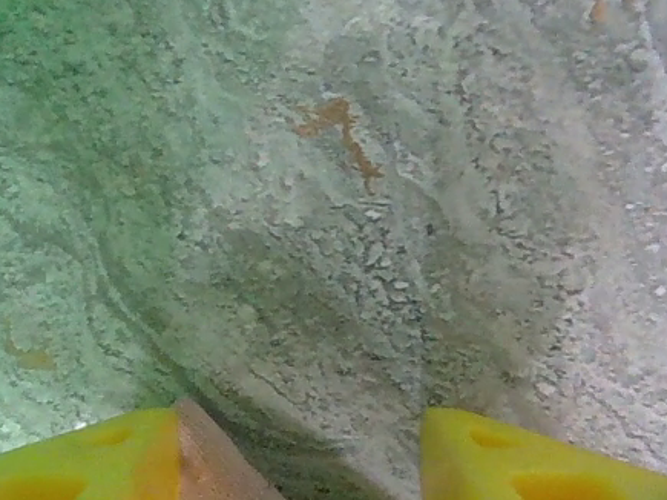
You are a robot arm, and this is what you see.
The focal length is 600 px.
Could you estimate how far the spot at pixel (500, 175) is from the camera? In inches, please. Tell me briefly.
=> In this image, the depth of the spot at pixel (500, 175) is roughly 3.4in.
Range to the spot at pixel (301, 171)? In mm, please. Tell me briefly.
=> The spot at pixel (301, 171) has a depth from the camera of 87mm.
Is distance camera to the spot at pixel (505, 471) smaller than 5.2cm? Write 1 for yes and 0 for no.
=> 0
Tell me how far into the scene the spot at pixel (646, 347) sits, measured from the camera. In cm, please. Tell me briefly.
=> The distance from the camera to the spot at pixel (646, 347) is 9.0cm.
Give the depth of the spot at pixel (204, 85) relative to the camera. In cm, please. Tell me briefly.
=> Along the camera's viewing axis, the spot at pixel (204, 85) is 8.5cm out.
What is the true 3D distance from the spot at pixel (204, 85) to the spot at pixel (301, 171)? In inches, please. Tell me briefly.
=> From the spot at pixel (204, 85) to the spot at pixel (301, 171) it is 0.7in.
